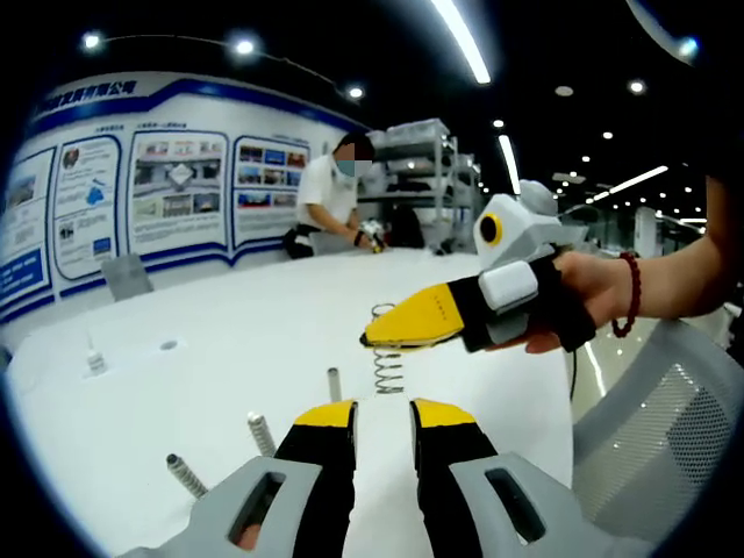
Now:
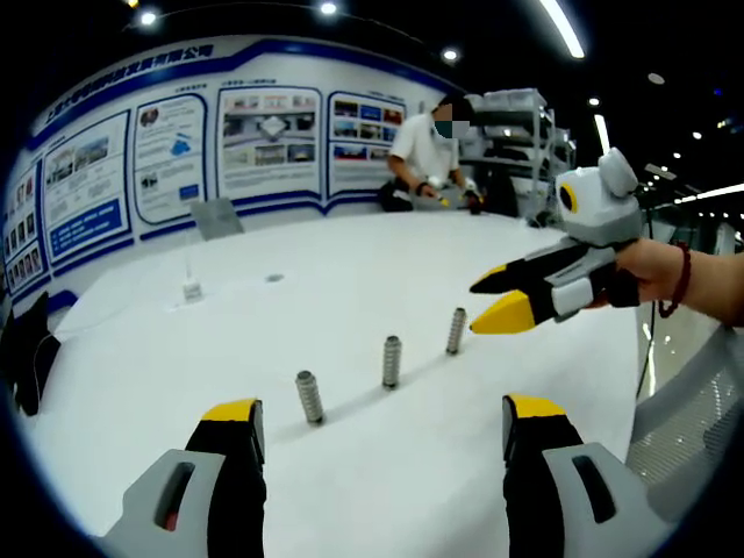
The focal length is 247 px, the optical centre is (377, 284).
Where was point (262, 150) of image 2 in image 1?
[169, 200]
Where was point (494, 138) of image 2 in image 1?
[398, 172]
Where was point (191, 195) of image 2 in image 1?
[104, 249]
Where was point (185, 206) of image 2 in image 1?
[98, 261]
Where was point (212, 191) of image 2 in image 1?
[123, 245]
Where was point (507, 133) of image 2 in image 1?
[411, 165]
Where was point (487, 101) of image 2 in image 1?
[390, 136]
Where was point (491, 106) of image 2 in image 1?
[393, 141]
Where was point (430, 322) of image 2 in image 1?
[319, 380]
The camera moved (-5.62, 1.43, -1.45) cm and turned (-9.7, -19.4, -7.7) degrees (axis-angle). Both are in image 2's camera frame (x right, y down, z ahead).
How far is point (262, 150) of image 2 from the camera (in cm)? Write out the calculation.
Match in image 1: (169, 200)
Lens distortion: too large to triangulate
Depth ≈ 169.7 cm
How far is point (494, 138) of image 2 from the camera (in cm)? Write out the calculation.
Match in image 1: (398, 172)
Lens distortion: too large to triangulate
Depth ≈ 293.9 cm
